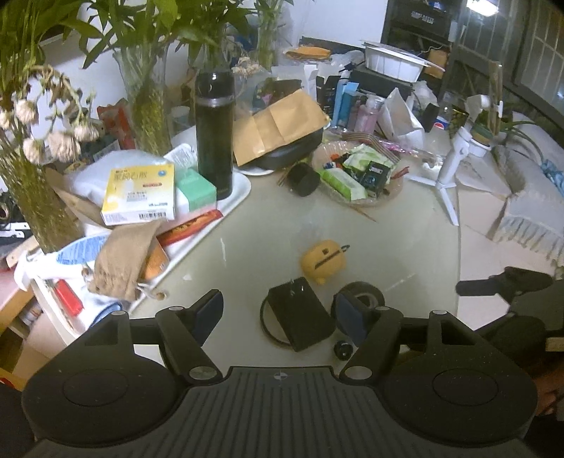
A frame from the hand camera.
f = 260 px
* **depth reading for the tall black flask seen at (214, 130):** 39.4 cm
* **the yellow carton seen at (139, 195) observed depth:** 33.9 cm
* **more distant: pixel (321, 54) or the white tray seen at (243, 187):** pixel (321, 54)
